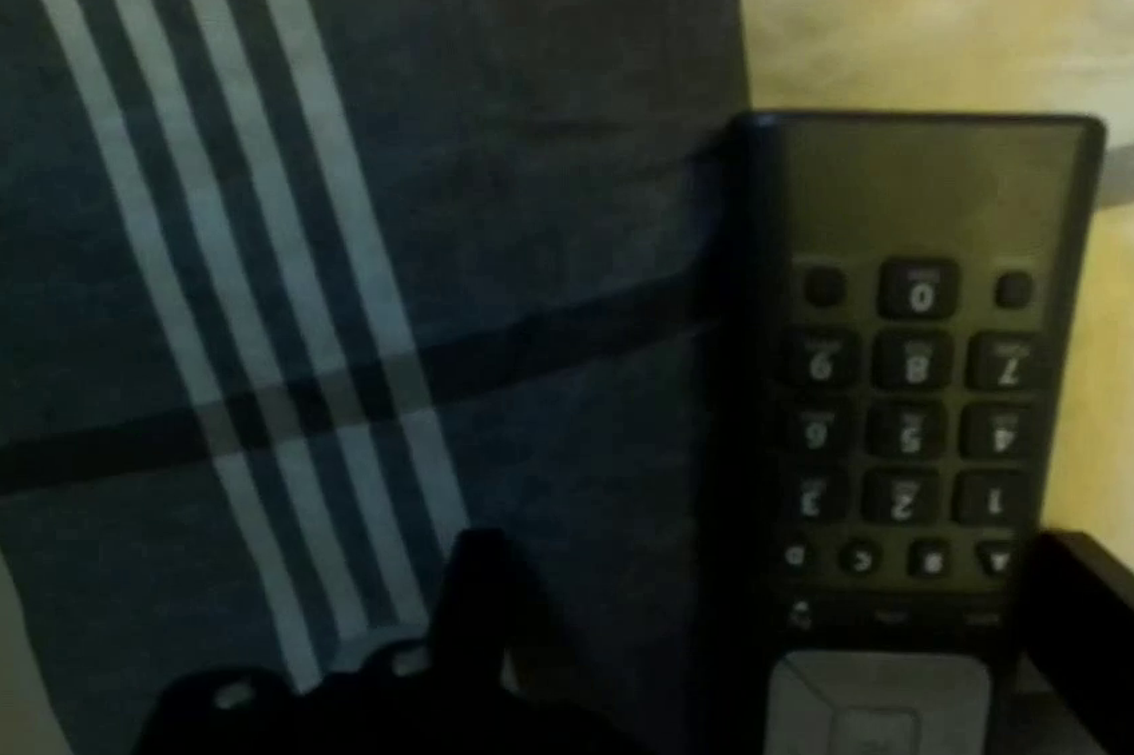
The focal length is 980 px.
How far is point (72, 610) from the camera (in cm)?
17.9
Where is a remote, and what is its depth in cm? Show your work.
Pixel: (911, 213)
Edge pixels: (719, 431), (1047, 460)
Span in the image = sqrt((1047 - 719)**2 + (460 - 431)**2) = 329 px
Physical span ~ 4.7 cm
Depth = focal length * physical span / span in the image = 980 * 4.7 / 329 = 14.0 cm
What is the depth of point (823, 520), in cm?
14.2
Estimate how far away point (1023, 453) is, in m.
0.139
